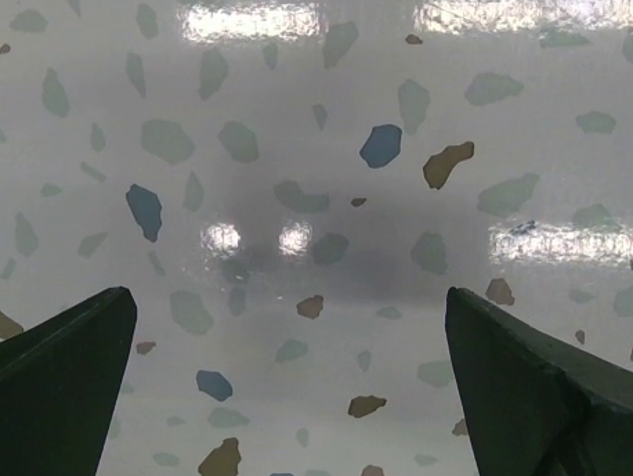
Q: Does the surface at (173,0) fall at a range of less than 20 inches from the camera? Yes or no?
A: Yes.
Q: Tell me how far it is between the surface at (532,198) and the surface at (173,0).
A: 5.3 inches.
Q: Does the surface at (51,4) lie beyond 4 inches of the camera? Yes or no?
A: Yes.
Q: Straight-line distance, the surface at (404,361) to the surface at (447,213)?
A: 2.3 inches.
